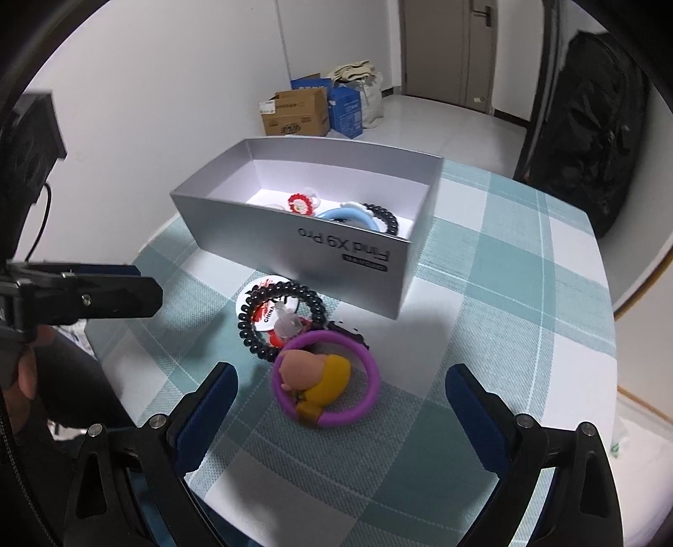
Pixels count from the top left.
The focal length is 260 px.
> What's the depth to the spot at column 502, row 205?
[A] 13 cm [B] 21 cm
B
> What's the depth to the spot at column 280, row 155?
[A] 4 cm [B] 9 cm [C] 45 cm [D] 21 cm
D
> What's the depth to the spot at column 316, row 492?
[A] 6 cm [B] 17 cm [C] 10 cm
C
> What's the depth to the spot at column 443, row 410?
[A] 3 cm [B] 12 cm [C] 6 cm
B
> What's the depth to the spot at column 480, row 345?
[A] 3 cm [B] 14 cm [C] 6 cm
B
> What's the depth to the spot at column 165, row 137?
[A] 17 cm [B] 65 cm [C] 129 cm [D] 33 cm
B
